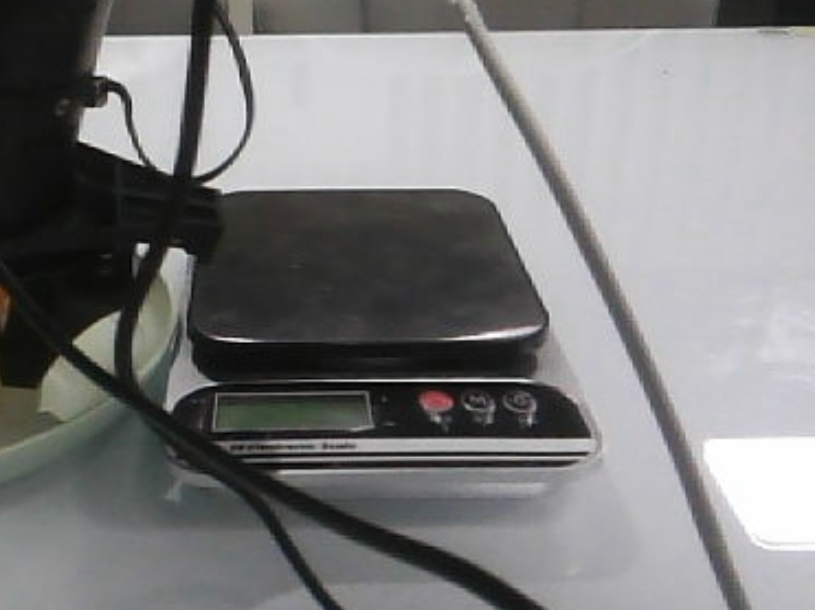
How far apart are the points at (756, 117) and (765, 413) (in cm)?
39.2
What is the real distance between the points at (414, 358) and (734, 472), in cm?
12.1
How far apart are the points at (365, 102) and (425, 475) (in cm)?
48.5
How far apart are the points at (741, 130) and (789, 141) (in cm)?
3.3
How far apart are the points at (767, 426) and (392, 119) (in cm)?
39.3
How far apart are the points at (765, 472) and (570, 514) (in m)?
0.076
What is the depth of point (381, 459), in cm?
35.1
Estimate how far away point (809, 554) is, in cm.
34.5
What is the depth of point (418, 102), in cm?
79.4
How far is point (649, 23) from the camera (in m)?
1.119
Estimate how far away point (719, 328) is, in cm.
48.3
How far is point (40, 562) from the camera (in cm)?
34.5
